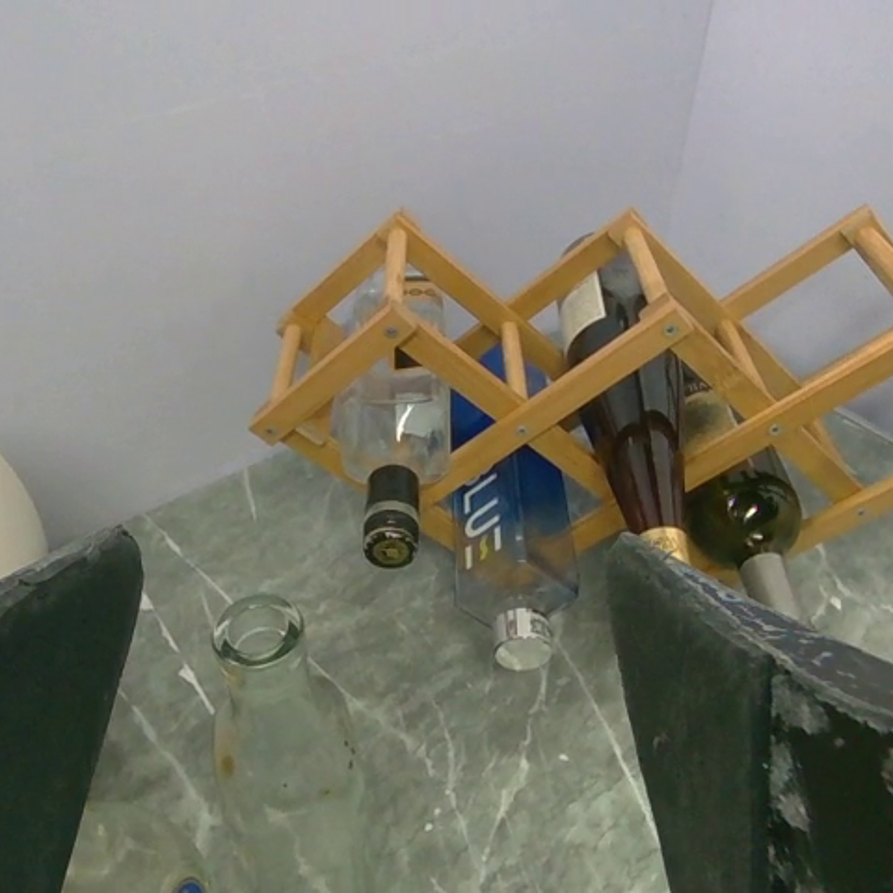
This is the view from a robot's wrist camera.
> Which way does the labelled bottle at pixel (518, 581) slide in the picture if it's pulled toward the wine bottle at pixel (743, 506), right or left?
right
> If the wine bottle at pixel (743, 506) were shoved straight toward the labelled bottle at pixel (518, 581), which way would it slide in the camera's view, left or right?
left
